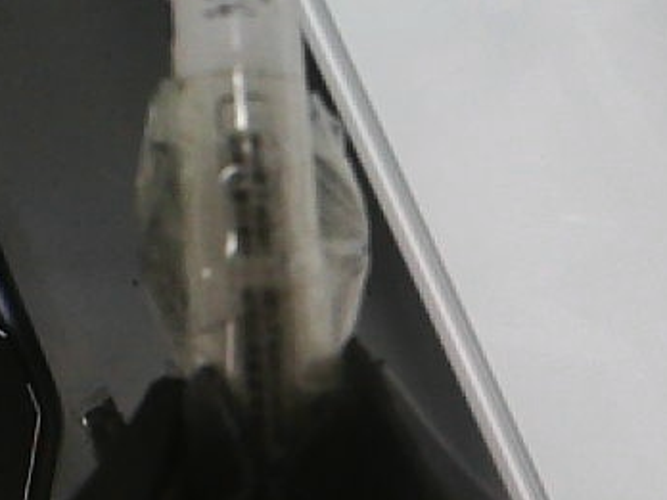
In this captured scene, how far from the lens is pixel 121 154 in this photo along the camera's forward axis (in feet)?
3.026

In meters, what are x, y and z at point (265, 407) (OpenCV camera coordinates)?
(-0.007, 0.017, 0.101)

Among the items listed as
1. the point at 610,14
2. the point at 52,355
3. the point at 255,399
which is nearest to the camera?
the point at 255,399

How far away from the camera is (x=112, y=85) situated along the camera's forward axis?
91.8 cm

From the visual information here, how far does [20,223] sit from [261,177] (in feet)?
2.798

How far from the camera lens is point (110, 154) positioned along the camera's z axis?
92.0 cm

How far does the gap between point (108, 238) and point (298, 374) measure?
84.9cm

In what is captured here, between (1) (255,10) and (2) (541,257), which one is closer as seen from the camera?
(1) (255,10)

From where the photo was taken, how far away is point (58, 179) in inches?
35.80

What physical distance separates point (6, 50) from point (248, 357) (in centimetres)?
87.9

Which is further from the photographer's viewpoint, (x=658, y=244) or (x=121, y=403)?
(x=121, y=403)

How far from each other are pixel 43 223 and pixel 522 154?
25.65 inches

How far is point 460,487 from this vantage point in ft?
0.286

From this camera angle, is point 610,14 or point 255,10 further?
point 610,14

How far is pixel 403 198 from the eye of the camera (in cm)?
40.3

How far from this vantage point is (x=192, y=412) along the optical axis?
0.330 feet

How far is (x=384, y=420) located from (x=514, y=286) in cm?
28.8

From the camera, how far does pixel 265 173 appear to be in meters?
0.103

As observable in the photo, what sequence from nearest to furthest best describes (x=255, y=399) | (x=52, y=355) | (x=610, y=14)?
(x=255, y=399) < (x=610, y=14) < (x=52, y=355)

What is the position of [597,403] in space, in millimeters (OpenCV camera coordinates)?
(100, 58, 371)

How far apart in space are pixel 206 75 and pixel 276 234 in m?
0.020

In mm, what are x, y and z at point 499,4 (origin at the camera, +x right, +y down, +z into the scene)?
(62, -92, 351)

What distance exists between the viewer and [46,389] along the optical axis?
0.883m
